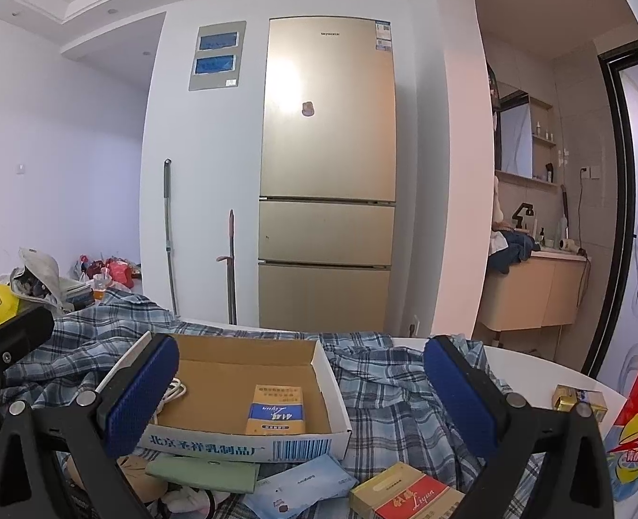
Operator: how far past the tall gold refrigerator @ (329, 173) is the mop handle @ (168, 234), depth-wise
In centimeters, please. Answer in a sentence.
Robot: The extra depth of the mop handle @ (168, 234) over the tall gold refrigerator @ (329, 173) is 56.7 cm.
Operator: How far is the light blue tissue packet @ (300, 488) from me, looking through this camera, in centimeters? Answer in a sentence.
Robot: Along the camera's viewing axis, the light blue tissue packet @ (300, 488) is 16.0 cm out.
Operator: What depth would a depth sensor at the camera report for the vanity counter @ (532, 291), in centimeters? Answer in a sentence.
Robot: The distance between the camera and the vanity counter @ (532, 291) comes out to 117.8 cm.
Operator: I need to know which of the blue plaid cloth @ (376, 402) and point (268, 271) is farther from the camera. Answer in a sentence.
Robot: Of the blue plaid cloth @ (376, 402) and point (268, 271), the one sitting further away is point (268, 271).
